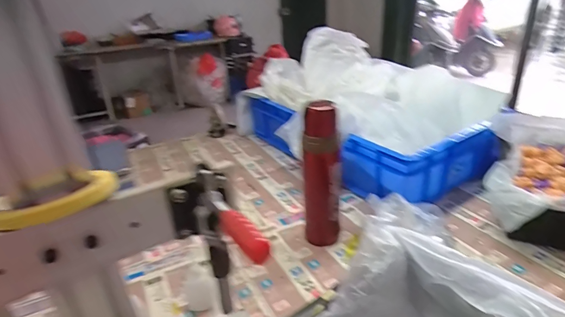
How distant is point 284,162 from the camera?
1.034 m

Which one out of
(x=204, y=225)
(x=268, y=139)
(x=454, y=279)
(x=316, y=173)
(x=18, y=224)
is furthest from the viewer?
(x=268, y=139)

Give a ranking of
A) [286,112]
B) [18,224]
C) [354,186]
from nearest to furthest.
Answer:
[18,224], [354,186], [286,112]

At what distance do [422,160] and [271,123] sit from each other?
528 millimetres

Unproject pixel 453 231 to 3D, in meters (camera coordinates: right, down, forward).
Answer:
(0.335, 0.143, 0.697)

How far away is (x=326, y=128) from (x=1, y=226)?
0.452 meters

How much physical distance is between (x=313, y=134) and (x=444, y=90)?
1.545ft

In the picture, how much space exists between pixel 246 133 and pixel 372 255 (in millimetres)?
784

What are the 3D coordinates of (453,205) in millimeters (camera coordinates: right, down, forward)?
(371, 103, 773)

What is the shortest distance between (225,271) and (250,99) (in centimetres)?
80.2

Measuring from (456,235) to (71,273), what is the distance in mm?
647

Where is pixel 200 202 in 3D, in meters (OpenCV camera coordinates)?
(-0.071, 0.038, 0.309)

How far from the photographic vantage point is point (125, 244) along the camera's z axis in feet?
1.029

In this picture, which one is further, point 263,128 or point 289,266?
point 263,128

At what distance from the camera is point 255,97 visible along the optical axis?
106.4cm

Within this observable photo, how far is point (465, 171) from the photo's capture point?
32.12 inches

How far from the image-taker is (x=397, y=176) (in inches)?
29.12

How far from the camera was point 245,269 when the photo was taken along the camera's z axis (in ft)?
2.104

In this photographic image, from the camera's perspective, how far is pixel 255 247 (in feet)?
0.835

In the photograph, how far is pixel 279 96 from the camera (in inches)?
41.03

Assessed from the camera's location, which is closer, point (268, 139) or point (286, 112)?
point (286, 112)

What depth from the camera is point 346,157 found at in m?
0.865
